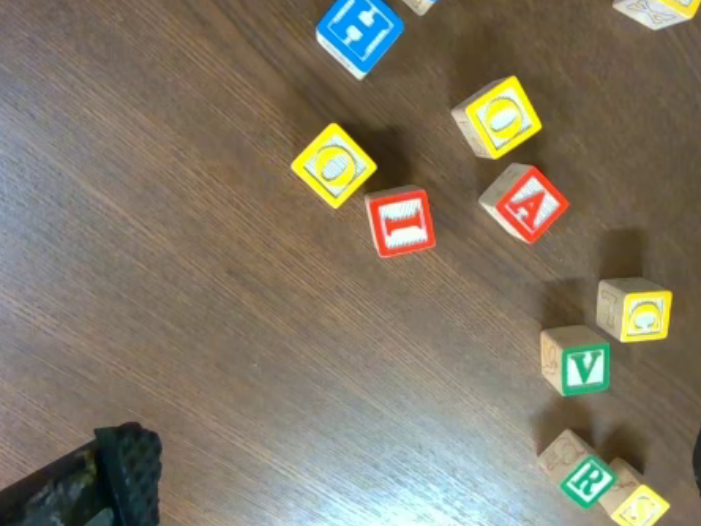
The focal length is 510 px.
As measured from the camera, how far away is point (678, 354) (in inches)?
12.52

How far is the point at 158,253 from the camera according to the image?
11.35 inches

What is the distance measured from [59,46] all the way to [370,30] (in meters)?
0.150

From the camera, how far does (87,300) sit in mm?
293

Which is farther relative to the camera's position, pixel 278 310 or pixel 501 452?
pixel 501 452

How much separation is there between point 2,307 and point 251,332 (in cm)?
12.8

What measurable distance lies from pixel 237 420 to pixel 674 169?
0.995 ft

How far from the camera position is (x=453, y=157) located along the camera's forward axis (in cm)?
28.2

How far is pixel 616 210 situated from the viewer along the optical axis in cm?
29.3

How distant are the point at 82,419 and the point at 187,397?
0.059m

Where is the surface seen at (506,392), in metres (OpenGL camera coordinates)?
(0.100, -0.083, -0.318)

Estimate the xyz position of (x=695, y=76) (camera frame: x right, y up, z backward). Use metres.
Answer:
(0.201, 0.109, -0.276)

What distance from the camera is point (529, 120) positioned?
24.9 centimetres

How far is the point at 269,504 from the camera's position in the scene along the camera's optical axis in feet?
1.079

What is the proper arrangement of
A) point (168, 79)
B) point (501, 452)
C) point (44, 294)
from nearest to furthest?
point (168, 79)
point (44, 294)
point (501, 452)

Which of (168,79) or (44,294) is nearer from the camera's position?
(168,79)

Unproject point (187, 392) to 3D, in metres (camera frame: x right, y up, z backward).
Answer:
(-0.093, -0.075, -0.308)

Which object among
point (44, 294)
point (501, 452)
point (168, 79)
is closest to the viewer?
point (168, 79)

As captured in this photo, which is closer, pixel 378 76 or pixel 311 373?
pixel 378 76

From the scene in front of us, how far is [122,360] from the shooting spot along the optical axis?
0.990ft

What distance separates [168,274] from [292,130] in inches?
4.06

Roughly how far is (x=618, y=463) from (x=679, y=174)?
199 mm

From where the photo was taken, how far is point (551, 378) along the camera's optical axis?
30.1 centimetres
